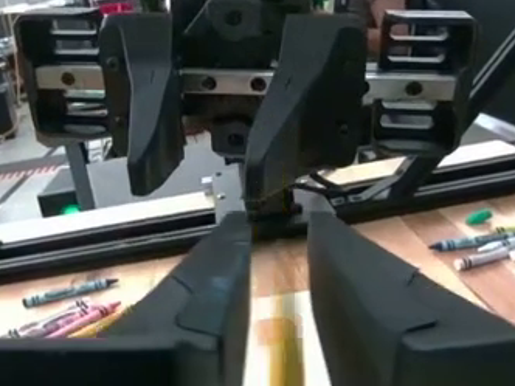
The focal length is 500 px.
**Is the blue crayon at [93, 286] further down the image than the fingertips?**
yes

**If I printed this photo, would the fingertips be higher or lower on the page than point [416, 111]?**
lower

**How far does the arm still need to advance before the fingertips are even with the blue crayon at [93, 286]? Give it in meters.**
0.326 m

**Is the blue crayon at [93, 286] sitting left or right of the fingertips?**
left

